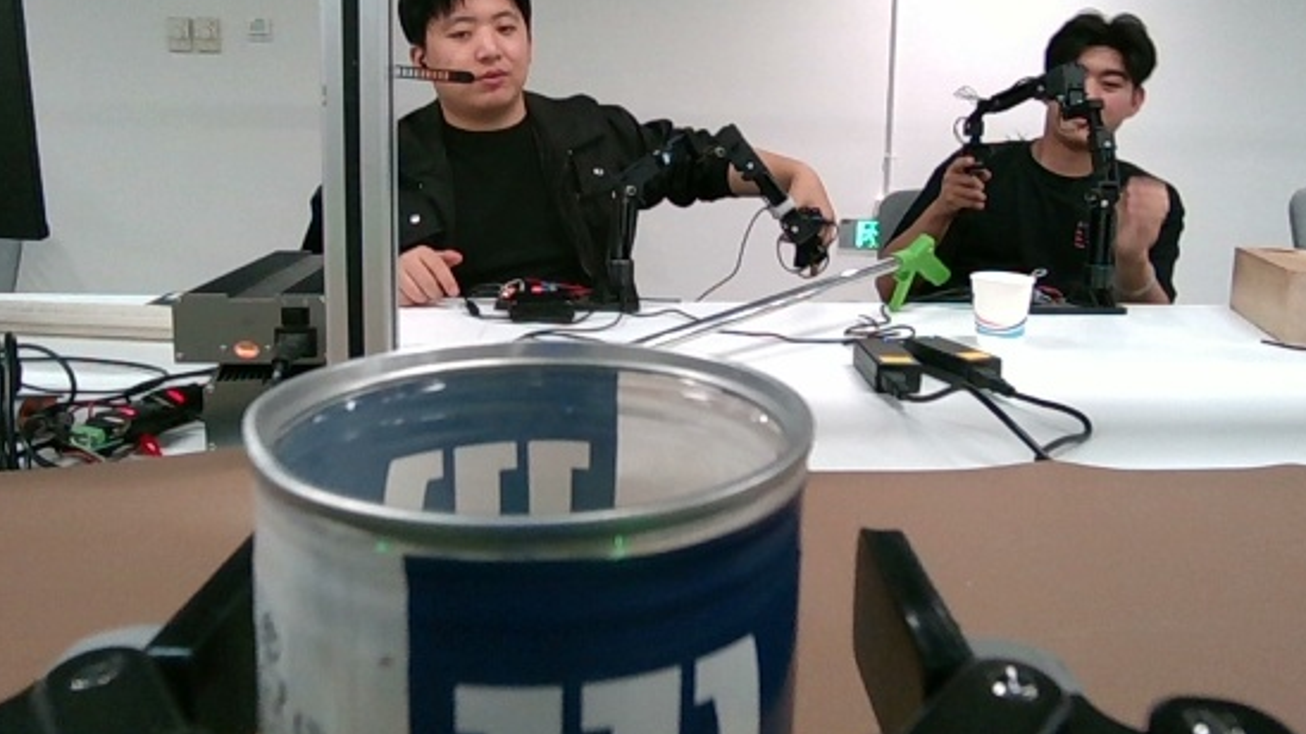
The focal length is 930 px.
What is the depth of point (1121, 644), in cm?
44.8
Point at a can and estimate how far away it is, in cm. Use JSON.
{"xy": [532, 587], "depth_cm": 9.2}
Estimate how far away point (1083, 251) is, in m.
1.388
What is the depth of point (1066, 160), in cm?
148.9
